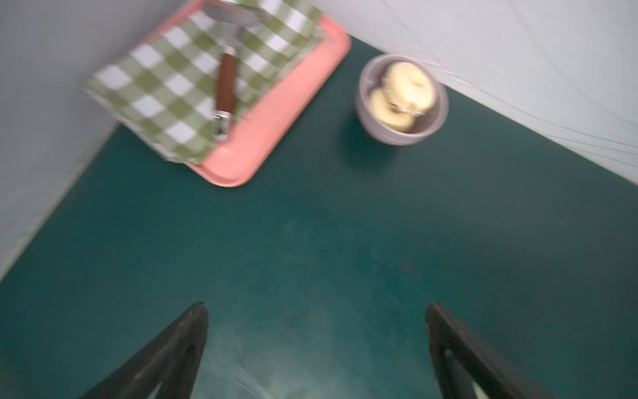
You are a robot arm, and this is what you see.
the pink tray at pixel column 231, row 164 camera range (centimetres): 28.5
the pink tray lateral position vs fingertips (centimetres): left: 10.8
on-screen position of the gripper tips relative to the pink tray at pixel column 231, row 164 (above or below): below
